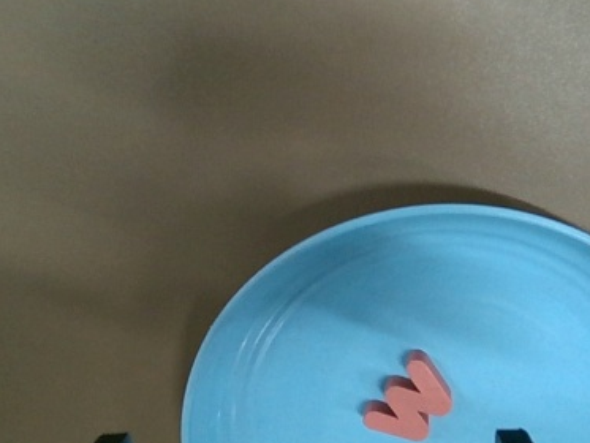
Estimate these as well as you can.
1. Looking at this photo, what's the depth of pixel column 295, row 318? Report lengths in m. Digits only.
0.230
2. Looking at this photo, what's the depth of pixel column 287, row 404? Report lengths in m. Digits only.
0.243
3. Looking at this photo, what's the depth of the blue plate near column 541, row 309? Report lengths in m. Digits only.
0.211
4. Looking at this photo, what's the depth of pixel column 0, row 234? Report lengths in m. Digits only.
0.252
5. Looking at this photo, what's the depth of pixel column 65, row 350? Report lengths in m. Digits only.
0.262
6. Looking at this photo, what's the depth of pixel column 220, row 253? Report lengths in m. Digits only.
0.236
